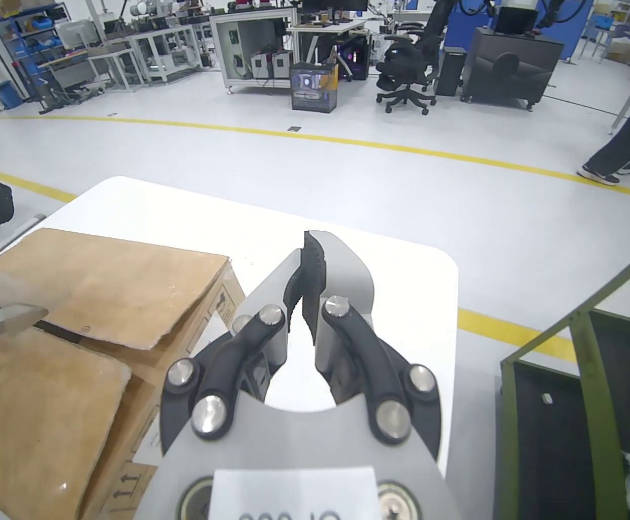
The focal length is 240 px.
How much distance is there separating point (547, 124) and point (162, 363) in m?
3.488

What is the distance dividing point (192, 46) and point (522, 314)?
5762 mm

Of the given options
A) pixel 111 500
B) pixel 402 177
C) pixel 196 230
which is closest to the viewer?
pixel 111 500

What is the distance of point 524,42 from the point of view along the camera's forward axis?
2104 mm

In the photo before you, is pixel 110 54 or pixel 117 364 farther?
pixel 110 54

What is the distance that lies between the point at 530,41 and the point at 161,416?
3638mm

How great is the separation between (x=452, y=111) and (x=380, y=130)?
37.68 inches

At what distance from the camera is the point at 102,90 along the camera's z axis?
368.4 centimetres

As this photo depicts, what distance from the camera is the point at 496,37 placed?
7.075 feet

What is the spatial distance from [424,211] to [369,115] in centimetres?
151.7

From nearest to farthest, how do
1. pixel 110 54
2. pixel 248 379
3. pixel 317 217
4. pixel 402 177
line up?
pixel 248 379 → pixel 317 217 → pixel 402 177 → pixel 110 54

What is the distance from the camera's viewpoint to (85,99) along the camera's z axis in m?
3.492

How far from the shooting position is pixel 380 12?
3.366 meters

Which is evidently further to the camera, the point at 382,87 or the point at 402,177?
the point at 382,87

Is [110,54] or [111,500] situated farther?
[110,54]

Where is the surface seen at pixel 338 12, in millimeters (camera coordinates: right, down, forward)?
(273, -2924, 2639)

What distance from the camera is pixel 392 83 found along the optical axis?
95.33 inches

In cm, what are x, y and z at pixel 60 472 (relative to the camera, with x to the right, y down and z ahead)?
(-17.4, 14.7, 14.2)

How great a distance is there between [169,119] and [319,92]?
171.4 centimetres

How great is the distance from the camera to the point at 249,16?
2449 mm

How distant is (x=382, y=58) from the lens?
138.39 inches

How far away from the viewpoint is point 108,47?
3.290 meters

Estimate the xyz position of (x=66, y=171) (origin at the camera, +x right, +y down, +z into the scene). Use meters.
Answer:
(-2.259, -0.800, 1.970)
